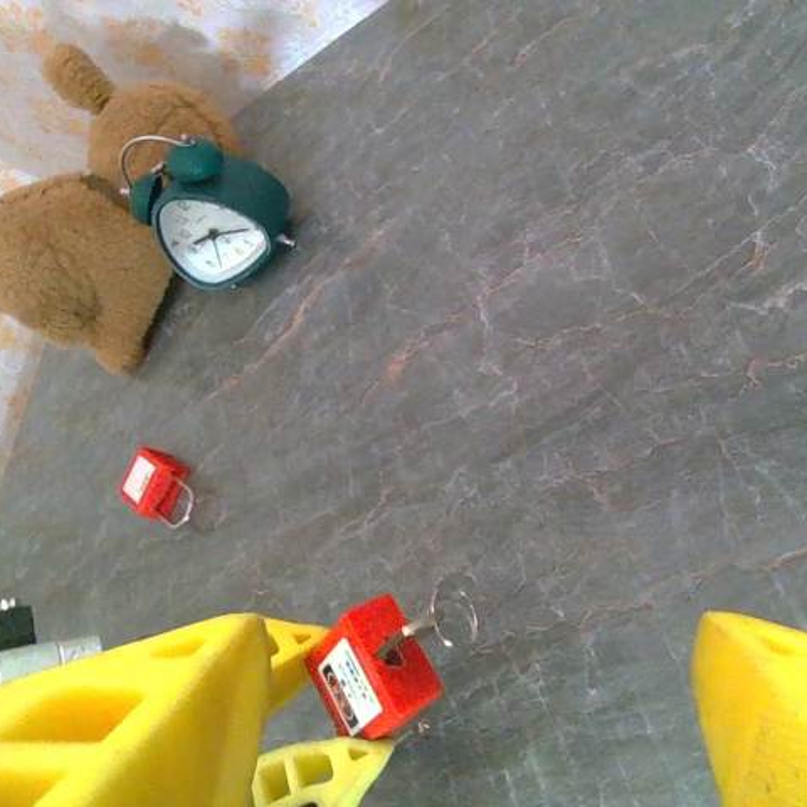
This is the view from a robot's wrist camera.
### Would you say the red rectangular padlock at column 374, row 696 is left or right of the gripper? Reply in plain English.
Horizontally, the red rectangular padlock at column 374, row 696 is offset from the gripper to the left.

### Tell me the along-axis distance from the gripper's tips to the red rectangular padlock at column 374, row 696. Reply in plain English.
The along-axis distance from the fingertips to the red rectangular padlock at column 374, row 696 works out to 8.0 centimetres.

